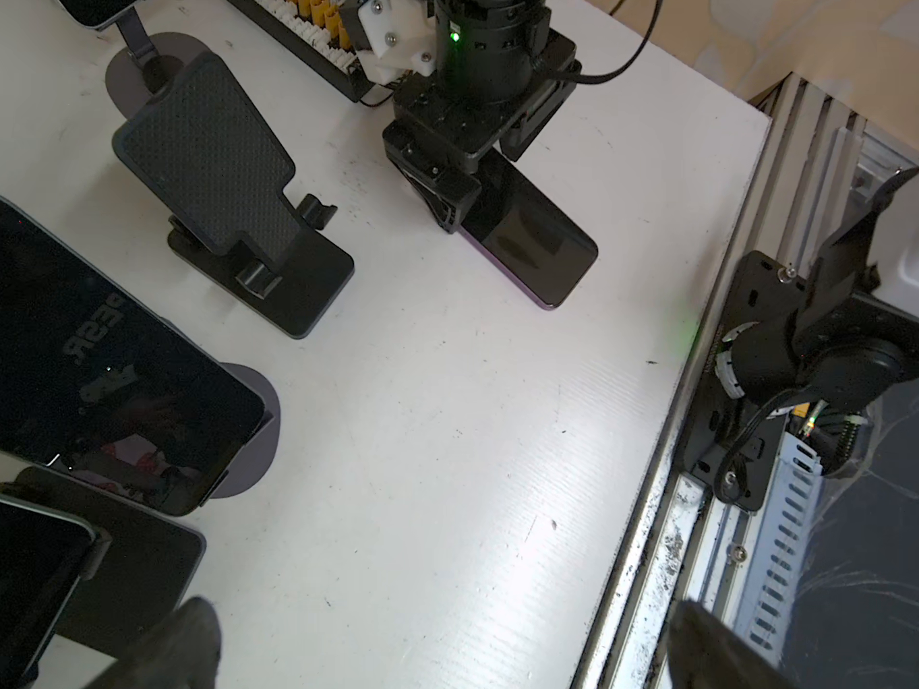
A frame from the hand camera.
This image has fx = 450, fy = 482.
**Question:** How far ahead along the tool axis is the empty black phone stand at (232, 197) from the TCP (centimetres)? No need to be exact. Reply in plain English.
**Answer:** In the pointing direction, the distance still to close between the jaws and the empty black phone stand at (232, 197) is 20 cm.

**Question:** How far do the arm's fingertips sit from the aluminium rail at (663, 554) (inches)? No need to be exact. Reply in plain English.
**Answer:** The straight-line distance between the gripper tips and the aluminium rail at (663, 554) is 11 in.

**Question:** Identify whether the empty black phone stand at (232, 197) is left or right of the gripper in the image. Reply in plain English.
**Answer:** For alignment with the empty black phone stand at (232, 197), the direction of travel is left.

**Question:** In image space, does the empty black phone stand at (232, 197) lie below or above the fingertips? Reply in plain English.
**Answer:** The empty black phone stand at (232, 197) appears above the fingertips in the photo.

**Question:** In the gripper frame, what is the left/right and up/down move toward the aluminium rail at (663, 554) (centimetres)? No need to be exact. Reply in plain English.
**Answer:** The in-plane displacement from the gripper axis to the aluminium rail at (663, 554) amounts to 16 cm right and 17 cm down.

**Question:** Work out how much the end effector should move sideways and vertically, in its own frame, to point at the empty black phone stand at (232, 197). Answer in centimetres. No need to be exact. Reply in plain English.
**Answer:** In the end effector's frame, pointing the fingers straight at the empty black phone stand at (232, 197) calls for a shift of 11 cm left and 6 cm up.

